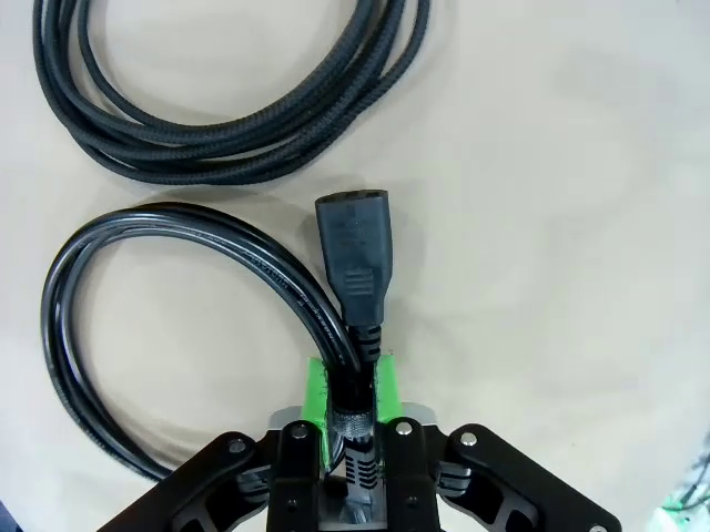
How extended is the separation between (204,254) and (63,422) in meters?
0.151

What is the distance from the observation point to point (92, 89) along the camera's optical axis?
0.401 feet

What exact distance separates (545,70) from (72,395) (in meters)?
0.249

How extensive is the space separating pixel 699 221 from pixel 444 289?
0.138m

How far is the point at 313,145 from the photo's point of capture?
12.8 centimetres

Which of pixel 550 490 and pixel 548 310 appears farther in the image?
pixel 548 310

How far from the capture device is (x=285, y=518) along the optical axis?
0.072 meters

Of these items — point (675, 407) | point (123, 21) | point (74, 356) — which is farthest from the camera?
point (675, 407)

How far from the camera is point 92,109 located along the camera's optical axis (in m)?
0.117

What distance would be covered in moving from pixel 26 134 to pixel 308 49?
130 millimetres

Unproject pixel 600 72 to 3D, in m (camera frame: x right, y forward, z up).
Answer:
(0.096, 0.122, 0.078)

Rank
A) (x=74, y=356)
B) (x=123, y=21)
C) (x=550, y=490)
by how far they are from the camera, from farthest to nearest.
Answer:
(x=74, y=356)
(x=123, y=21)
(x=550, y=490)

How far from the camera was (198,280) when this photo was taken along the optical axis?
150 mm

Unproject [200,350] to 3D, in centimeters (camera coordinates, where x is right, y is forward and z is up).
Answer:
(-6.5, 16.0, -3.3)

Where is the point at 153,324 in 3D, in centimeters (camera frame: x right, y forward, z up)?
(-8.6, 15.6, -2.2)

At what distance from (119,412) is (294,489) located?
14.5cm

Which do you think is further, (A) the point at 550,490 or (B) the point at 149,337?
(B) the point at 149,337

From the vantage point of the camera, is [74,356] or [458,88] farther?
[74,356]

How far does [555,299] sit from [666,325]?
7.8 cm

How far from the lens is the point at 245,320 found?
0.156 meters

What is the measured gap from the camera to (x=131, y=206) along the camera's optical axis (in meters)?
0.139

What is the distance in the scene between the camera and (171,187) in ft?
0.448

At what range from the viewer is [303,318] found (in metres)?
0.135
